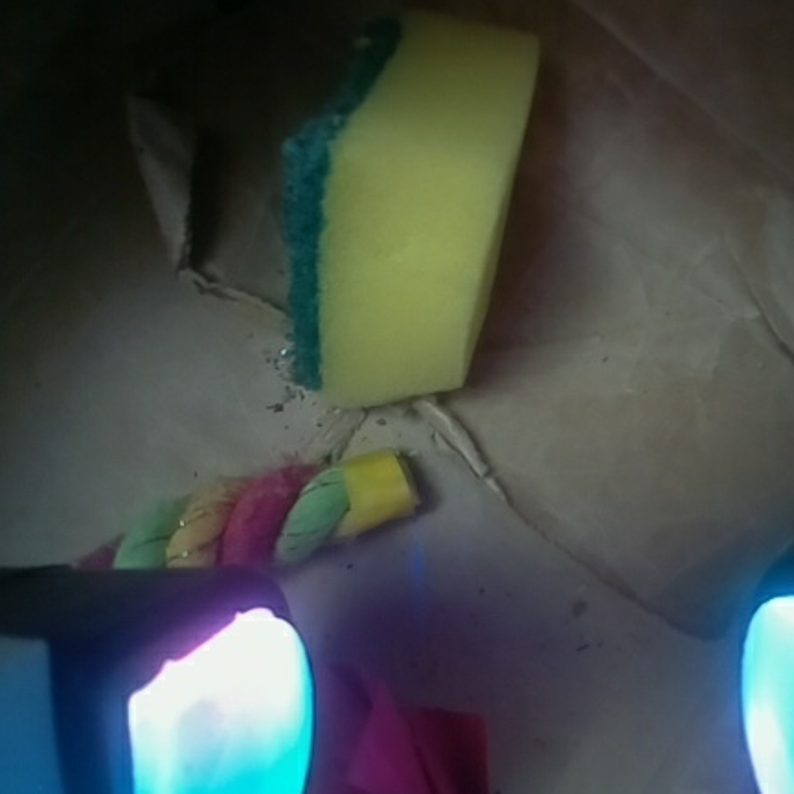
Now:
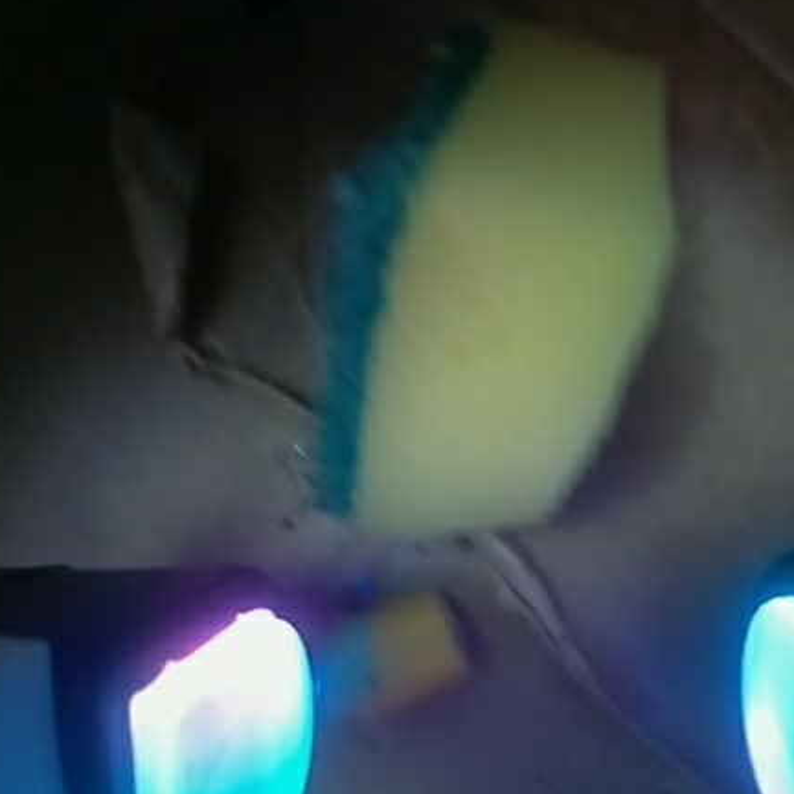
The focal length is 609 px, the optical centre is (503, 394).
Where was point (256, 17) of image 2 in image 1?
[228, 13]
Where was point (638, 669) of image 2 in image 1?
[548, 502]
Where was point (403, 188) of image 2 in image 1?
[331, 144]
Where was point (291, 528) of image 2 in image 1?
[280, 410]
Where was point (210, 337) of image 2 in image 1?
[211, 266]
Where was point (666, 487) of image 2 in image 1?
[568, 368]
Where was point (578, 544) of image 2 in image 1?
[500, 413]
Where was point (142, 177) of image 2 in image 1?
[152, 147]
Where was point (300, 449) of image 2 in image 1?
[283, 350]
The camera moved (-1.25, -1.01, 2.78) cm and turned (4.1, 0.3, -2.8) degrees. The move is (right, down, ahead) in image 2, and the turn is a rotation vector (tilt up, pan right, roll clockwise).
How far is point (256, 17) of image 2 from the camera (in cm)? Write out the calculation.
In image 1: (228, 13)
Lens distortion: too large to triangulate
Estimated depth ≈ 9.1 cm
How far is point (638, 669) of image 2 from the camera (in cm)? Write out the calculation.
In image 1: (548, 502)
Lens distortion: small
Without the rotation = (548, 502) rotated by (-4.1, -0.3, 2.8) degrees = (539, 550)
Shift in y = 550 − 669 = -119 px
Pixels from centre = 550 − 394 = 156 px
Depth = (focal length × move down − pixels from centre × move ahead) ÷ shift = (609 × (-1.01) − 156 × 2.78) ÷ (-119) = (-615.09 − 433.68) ÷ (-119) = -1048.77 ÷ (-119) = 8.8 cm
